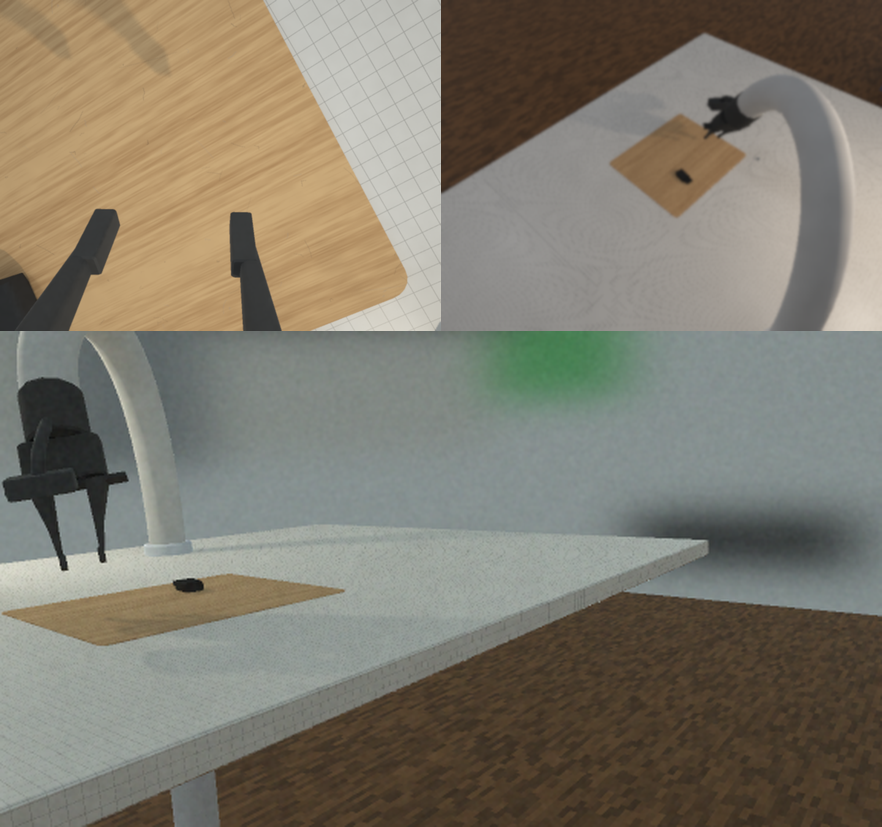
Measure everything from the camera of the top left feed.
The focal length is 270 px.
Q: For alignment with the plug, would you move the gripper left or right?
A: left
